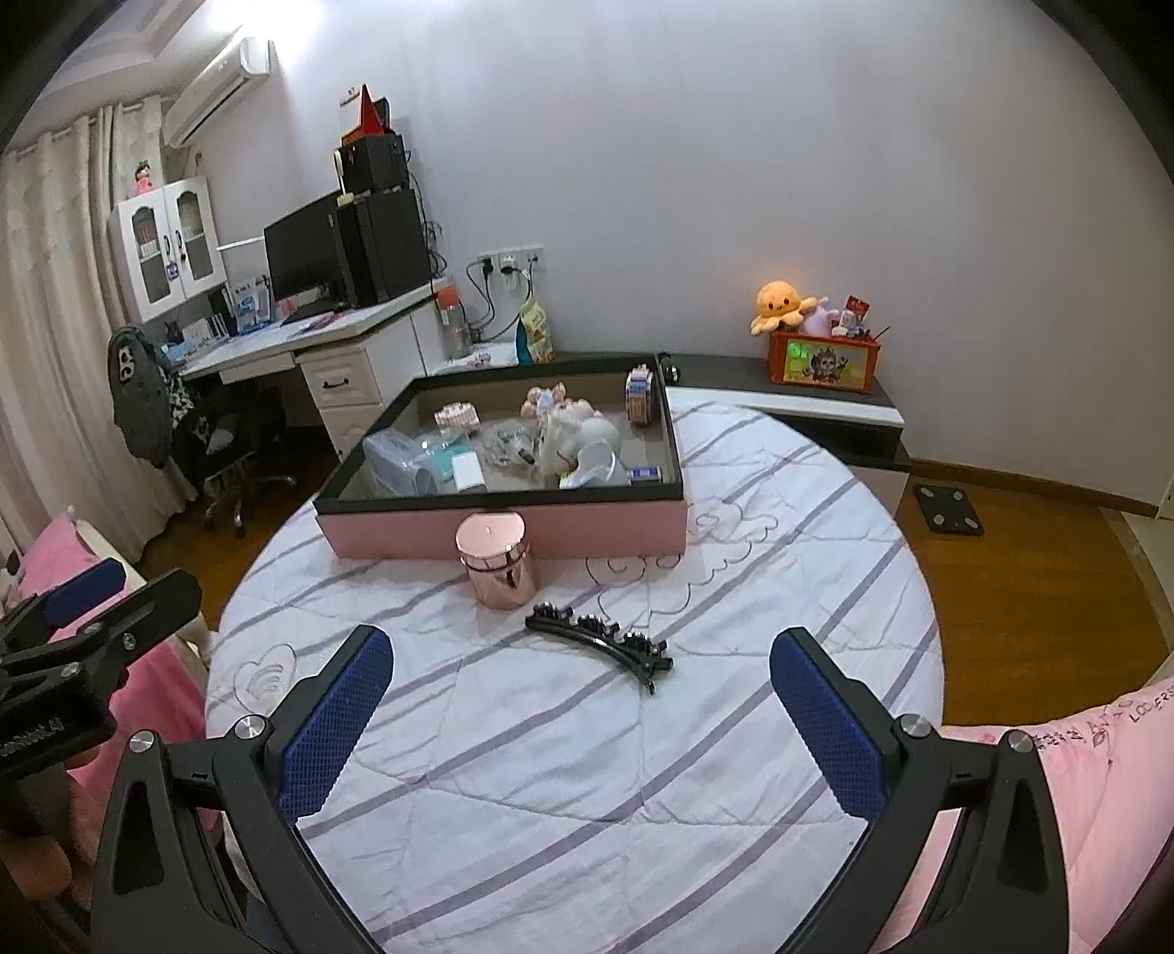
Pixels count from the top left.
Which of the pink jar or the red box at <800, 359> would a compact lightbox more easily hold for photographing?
the pink jar
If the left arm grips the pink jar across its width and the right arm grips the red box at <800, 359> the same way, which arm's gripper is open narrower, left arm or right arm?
left arm
